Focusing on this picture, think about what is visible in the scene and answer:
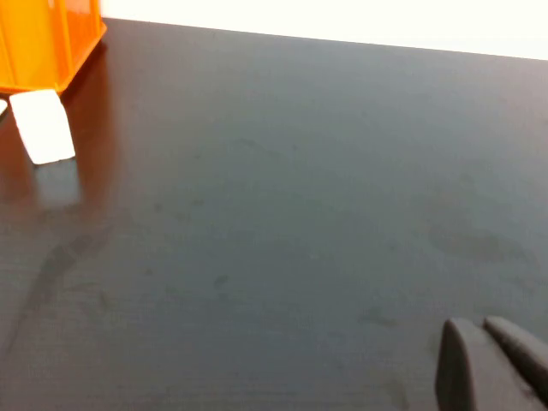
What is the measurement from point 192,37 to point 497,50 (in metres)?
0.316

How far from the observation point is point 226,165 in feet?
1.130

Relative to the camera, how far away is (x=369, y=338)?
249mm

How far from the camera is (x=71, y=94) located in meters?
0.394

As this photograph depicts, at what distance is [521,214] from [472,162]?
0.059m

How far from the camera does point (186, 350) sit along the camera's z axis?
0.232 meters

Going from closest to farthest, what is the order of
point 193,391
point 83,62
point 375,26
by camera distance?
point 193,391 → point 83,62 → point 375,26

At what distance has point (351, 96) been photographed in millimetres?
442

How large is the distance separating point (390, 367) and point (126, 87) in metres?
0.294

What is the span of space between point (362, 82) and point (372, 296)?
25.5cm

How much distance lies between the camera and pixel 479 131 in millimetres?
418

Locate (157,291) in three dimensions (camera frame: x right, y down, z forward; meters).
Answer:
(-0.057, 0.037, 0.256)

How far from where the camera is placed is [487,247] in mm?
309

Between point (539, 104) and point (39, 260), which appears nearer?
point (39, 260)

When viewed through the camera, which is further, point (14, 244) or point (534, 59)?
point (534, 59)

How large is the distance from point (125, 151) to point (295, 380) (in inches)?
7.71

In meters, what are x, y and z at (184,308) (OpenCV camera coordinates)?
(-0.042, 0.044, 0.250)

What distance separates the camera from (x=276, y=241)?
294 mm

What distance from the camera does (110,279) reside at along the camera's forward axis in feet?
0.850

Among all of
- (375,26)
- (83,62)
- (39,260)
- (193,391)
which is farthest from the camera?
(375,26)

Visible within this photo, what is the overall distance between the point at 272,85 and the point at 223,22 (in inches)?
5.02

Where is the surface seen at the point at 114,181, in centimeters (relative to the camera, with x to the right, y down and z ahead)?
(-9.7, -2.2, 32.0)
